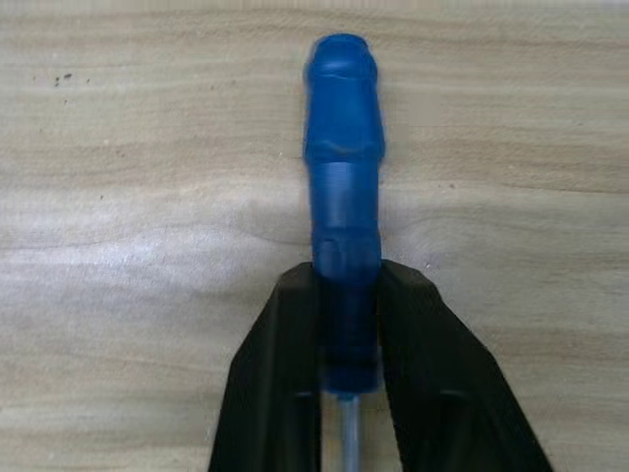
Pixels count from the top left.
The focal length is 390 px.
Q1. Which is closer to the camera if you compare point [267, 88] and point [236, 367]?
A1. Point [236, 367].

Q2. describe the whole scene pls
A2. A blue-handled screwdriver lies vertically in the middle of the frame on a pale wood-grain surface. Two black gripper fingers come in from the bottom on either side of the handle, and part of the metal shaft shows between them.

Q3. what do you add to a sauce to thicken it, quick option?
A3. A cornstarch slurry

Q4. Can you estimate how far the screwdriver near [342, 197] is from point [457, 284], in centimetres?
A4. 4.4 cm.

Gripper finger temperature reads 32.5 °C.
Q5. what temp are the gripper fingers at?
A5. The gripper fingers are at 32.5 °C.

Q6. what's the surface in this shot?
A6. It's a light wood-grain surface, with a few small dark specks on it.

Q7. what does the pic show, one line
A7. The picture shows a blue-handled screwdriver between two black gripper fingers over a wood-grain surface.

